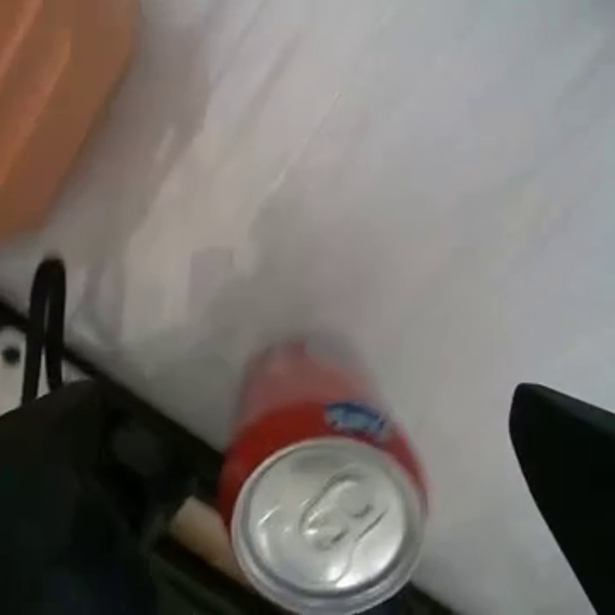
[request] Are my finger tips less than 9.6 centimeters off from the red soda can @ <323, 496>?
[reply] Yes
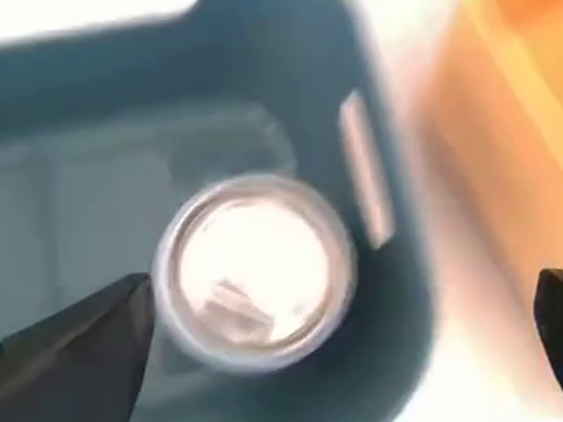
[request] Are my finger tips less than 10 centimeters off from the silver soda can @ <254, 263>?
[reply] Yes
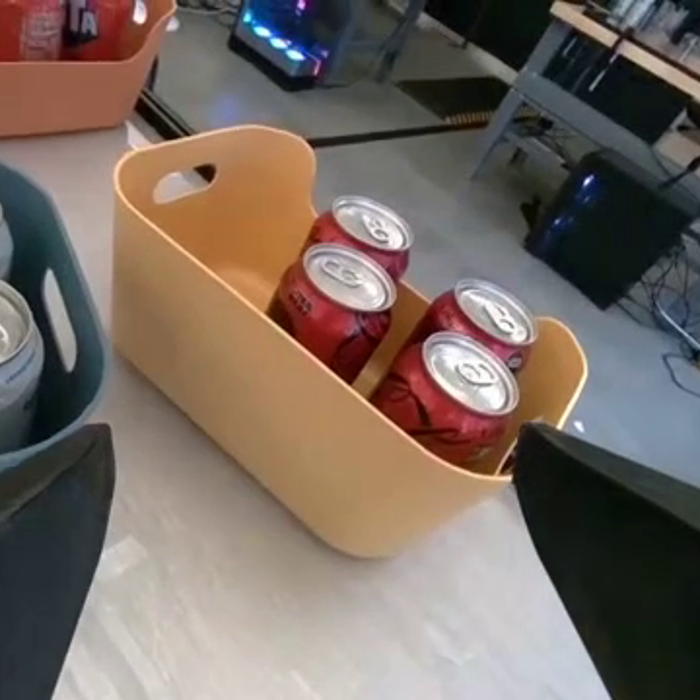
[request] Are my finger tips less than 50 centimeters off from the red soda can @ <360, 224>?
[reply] Yes
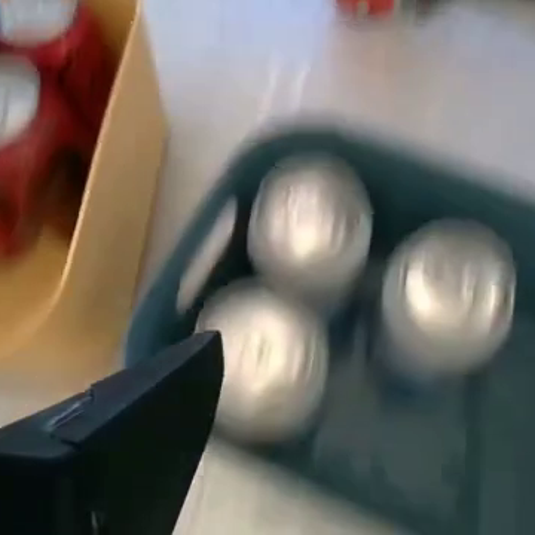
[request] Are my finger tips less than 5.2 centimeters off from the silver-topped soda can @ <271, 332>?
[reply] No
